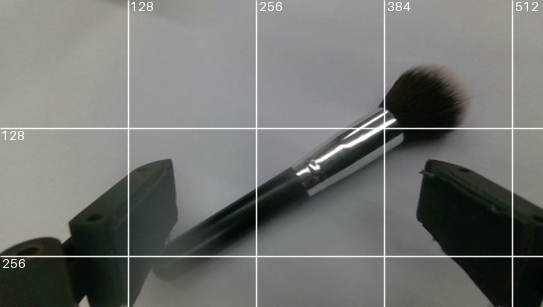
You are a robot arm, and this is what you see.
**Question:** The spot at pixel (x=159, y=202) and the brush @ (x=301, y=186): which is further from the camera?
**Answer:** The brush @ (x=301, y=186)

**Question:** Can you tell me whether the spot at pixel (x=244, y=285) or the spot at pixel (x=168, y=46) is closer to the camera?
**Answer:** The spot at pixel (x=244, y=285)

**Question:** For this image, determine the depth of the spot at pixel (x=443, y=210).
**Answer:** 8.0 cm

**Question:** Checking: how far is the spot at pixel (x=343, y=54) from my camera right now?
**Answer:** 16.2 cm

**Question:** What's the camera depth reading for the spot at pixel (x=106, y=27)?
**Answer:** 20.6 cm

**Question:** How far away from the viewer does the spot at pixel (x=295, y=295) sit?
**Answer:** 12.3 cm

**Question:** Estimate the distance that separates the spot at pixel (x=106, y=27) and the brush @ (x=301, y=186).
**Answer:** 19.2 cm

